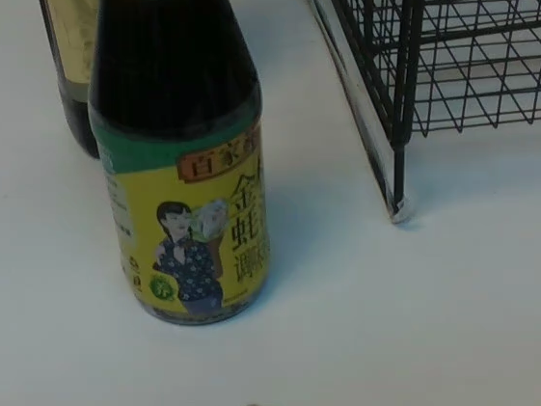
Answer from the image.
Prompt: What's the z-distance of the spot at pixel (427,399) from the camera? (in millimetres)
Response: The spot at pixel (427,399) sits about 299 mm away.

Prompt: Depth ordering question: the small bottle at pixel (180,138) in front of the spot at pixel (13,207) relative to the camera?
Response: yes

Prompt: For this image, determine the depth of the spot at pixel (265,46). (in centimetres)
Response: Depth: 48.9 cm.

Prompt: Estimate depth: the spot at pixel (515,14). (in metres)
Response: About 0.480 m.

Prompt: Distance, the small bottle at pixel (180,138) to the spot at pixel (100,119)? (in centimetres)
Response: About 2.8 cm.

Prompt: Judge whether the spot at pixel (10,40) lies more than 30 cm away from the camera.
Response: yes

